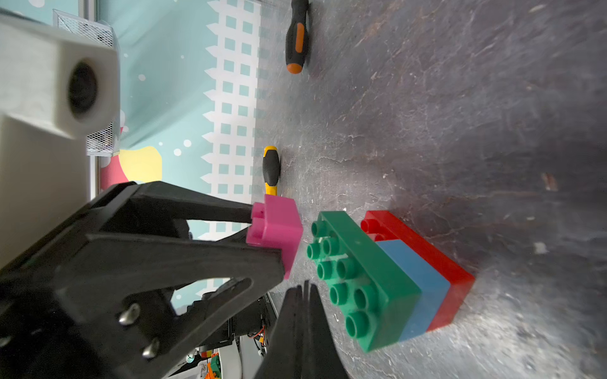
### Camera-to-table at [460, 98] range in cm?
11.4cm

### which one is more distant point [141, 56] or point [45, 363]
Point [141, 56]

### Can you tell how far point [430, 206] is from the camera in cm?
12.8cm

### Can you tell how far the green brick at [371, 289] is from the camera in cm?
9.1cm

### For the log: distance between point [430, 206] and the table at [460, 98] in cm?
5.8cm

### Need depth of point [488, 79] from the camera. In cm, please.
10.3cm

